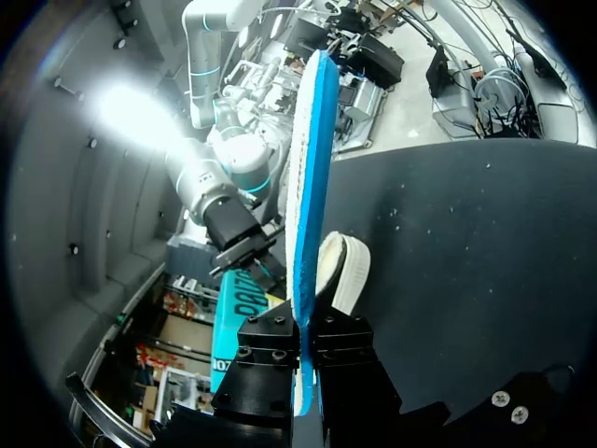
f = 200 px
Prompt: Distance of the point at (339, 212) from camera < 100 centimeters? Answer yes or no.
Response: yes

Prompt: Distance, the point at (471, 274) to the point at (339, 212)?
Response: 28.1 centimeters

Prompt: How far away from the viewer does the point at (306, 134) sit?
Response: Maybe 6.0 centimeters.

